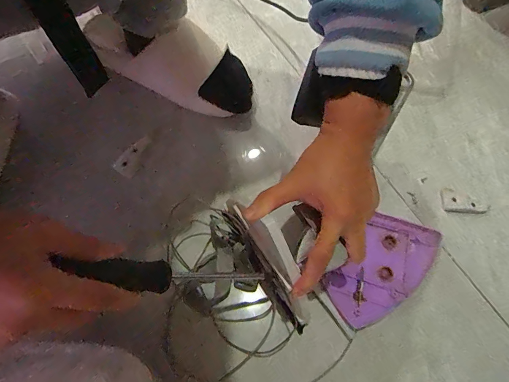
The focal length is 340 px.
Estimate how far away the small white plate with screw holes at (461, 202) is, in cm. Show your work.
Edge pixels: (440, 196), (489, 209)
True size ~ 6.5 cm
Size in pixels = sqrt((489 - 440)**2 + (209 - 196)**2) = 51 px
Distance = focal length * true size / size in pixels = 340 * 6.5 / 51 = 43.3 cm
